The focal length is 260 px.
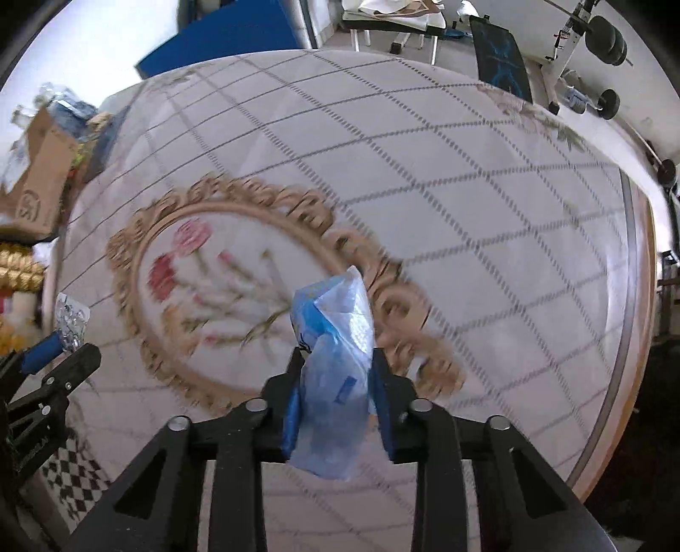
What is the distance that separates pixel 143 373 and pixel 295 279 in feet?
0.650

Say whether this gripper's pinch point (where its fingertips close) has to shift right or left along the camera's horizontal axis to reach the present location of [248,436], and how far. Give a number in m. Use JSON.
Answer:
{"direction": "left", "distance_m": 0.027}

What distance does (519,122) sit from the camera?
0.178 meters

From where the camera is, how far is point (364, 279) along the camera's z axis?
18.6cm

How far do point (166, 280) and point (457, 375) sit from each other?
0.265 meters

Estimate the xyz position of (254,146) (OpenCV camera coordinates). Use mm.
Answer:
(-80, -135, 214)

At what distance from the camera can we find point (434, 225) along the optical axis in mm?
182

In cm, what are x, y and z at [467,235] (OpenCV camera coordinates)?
(9.7, -4.0, 17.8)

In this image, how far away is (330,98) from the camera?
0.209 m

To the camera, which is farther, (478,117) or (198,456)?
(478,117)

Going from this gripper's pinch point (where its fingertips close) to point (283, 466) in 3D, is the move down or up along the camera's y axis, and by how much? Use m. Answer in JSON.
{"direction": "down", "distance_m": 0.112}

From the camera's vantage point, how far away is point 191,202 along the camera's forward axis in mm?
218

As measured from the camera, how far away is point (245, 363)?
0.632 feet

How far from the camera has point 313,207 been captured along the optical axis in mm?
198

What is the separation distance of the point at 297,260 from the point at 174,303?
12.7 cm

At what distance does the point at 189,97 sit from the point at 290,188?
0.821 feet

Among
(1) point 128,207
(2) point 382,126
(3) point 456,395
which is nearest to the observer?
(3) point 456,395

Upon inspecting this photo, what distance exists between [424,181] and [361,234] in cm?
6.8

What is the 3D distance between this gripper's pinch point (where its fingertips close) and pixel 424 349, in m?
0.075

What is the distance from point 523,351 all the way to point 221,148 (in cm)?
33.1

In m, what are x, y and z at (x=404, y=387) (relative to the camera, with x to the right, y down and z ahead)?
(0.024, 0.036, 0.088)

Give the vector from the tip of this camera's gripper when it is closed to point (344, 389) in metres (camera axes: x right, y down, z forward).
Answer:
(0.001, 0.004, -0.030)

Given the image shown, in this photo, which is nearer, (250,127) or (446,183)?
(446,183)

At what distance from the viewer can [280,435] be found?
67mm

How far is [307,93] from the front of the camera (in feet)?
0.702

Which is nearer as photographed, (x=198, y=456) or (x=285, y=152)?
(x=198, y=456)

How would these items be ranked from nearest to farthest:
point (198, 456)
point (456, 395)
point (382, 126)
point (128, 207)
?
point (198, 456) < point (456, 395) < point (382, 126) < point (128, 207)
